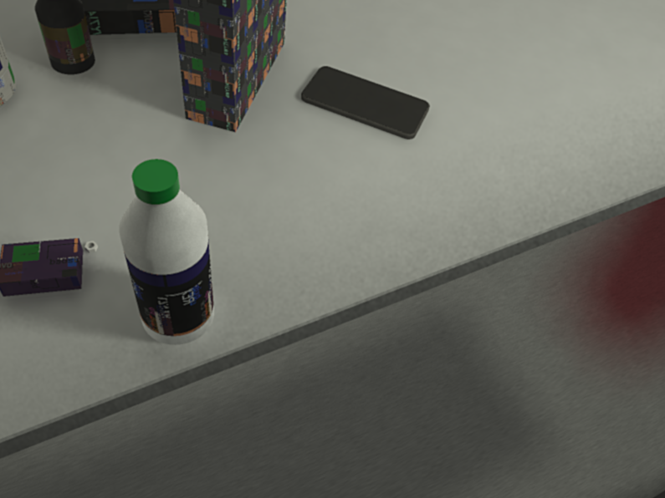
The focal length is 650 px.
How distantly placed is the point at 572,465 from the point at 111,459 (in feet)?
2.993

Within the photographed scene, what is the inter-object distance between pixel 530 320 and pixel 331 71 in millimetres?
956

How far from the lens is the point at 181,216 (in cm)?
45.4

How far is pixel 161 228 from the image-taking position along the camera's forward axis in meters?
0.448

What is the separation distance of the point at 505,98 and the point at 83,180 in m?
0.500

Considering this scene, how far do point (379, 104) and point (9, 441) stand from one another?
1.663 feet

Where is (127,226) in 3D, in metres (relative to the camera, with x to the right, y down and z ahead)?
(-0.144, -0.016, 0.458)

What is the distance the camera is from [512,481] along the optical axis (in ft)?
4.242

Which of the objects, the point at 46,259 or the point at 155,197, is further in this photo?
the point at 46,259

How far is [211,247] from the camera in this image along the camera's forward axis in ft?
2.037

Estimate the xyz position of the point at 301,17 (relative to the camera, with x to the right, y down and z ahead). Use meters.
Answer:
(-0.041, -0.305, 0.860)

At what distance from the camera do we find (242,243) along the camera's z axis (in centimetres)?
62.8

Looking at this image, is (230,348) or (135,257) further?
(230,348)

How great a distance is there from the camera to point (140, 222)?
44.8 cm

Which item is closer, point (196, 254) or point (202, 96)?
point (196, 254)

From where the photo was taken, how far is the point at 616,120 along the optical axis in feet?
2.615

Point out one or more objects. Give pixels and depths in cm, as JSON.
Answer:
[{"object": "bottle", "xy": [167, 256], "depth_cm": 45.8}, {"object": "phone", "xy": [365, 102], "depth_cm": 75.8}, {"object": "box", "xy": [40, 266], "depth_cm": 56.5}]

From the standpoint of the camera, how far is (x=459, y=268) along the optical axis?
64.7 centimetres
